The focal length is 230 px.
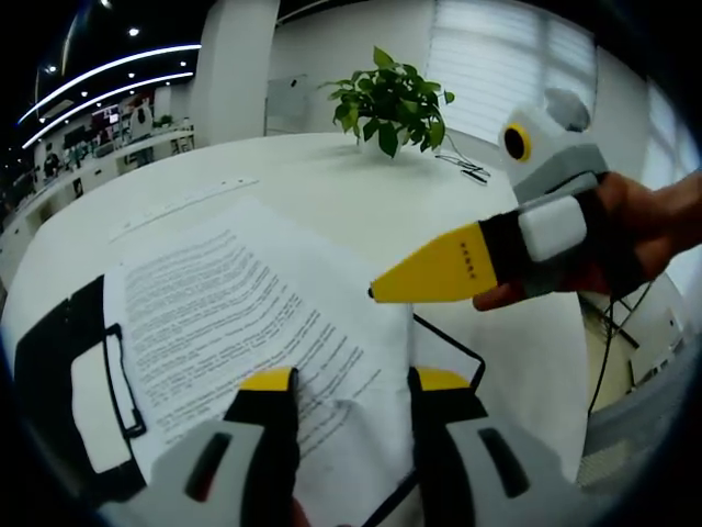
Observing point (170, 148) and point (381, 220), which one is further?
point (170, 148)

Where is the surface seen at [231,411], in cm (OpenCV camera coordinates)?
(-4.6, 5.5, 6.5)

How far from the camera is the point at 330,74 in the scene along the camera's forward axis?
2103 millimetres

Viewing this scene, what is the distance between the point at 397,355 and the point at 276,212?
0.788ft

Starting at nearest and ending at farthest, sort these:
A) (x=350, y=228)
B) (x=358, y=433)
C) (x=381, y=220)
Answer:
(x=358, y=433), (x=350, y=228), (x=381, y=220)

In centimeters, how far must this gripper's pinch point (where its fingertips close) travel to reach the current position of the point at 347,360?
1.8

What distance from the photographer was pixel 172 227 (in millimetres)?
238

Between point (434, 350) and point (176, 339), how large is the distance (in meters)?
0.179

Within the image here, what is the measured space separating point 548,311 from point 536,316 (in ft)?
0.109

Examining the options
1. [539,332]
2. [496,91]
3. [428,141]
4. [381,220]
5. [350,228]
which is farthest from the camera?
[496,91]

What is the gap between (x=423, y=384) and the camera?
3.27 inches

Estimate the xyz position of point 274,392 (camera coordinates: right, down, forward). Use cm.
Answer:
(-3.3, 5.4, 8.3)

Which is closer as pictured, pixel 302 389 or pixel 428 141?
pixel 302 389

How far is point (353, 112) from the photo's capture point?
1.773 ft

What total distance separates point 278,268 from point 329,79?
2.982 metres

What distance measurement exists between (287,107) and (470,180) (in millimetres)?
2939

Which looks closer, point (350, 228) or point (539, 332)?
point (539, 332)

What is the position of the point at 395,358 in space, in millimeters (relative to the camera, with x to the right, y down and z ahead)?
(26, 59, 134)

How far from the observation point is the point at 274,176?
0.419 meters

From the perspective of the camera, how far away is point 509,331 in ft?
0.576

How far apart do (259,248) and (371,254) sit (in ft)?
0.376

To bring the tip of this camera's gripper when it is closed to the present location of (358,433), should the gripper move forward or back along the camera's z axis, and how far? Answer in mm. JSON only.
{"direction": "back", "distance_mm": 20}

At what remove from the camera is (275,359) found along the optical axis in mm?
126

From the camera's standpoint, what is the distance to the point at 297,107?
247.6 centimetres

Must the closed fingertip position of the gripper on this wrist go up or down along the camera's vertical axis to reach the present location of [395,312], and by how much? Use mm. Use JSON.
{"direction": "up", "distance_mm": 23}

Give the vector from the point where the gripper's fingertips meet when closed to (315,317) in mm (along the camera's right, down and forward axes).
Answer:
(-30, -21, 40)

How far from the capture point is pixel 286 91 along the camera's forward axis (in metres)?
2.422
